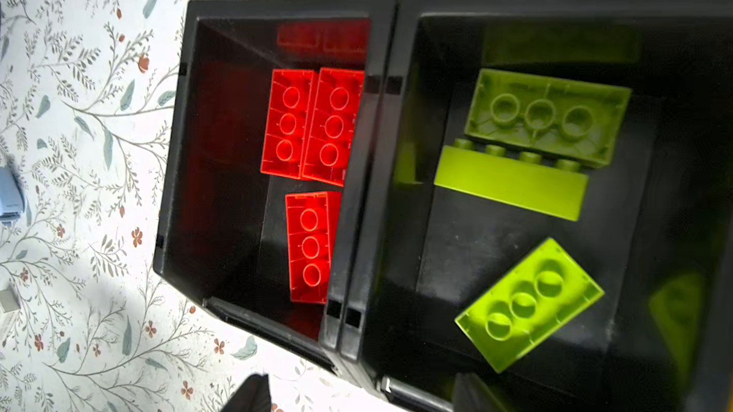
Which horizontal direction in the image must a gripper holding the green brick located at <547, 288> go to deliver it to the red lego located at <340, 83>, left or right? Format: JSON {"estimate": "left"}
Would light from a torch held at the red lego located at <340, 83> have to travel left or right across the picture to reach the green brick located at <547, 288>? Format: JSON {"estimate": "right"}
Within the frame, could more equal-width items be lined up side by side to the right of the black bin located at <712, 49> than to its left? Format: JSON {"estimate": "no"}
